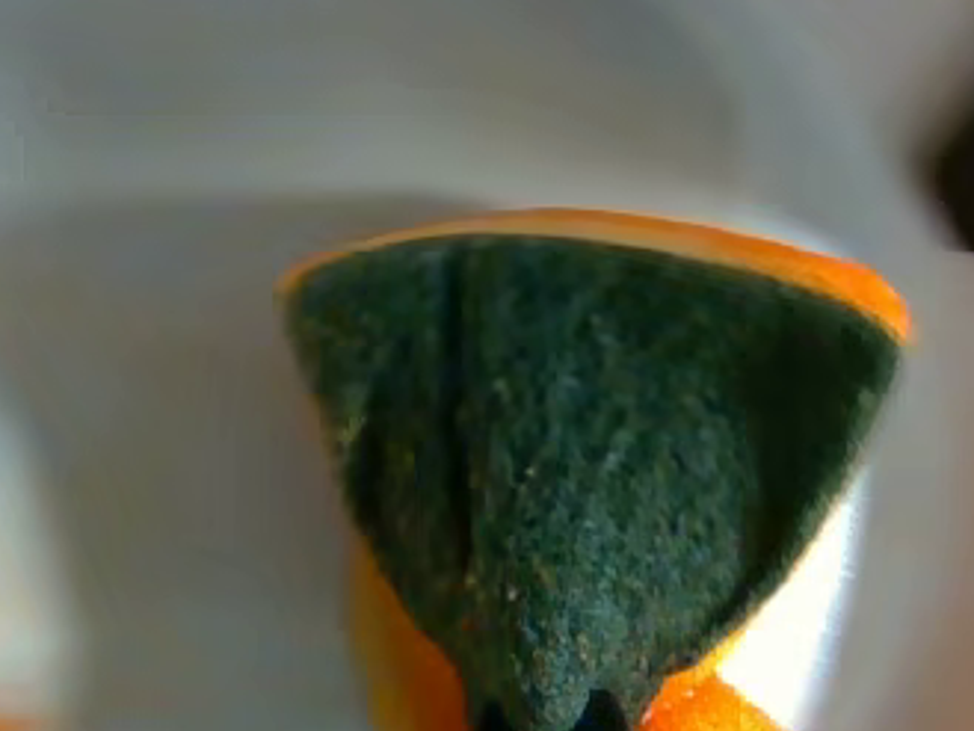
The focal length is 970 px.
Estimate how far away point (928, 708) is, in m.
0.171
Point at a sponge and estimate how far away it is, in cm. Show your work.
Pixel: (599, 377)
Edge pixels: (356, 527), (898, 346)
Span in pixels = sqrt((898 - 356)^2 + (527 - 346)^2) = 571 px
Physical span ≈ 5.4 cm
Depth = focal length * physical span / span in pixels = 970 * 5.4 / 571 = 9.2 cm
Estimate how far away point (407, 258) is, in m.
0.087
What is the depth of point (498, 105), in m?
0.143
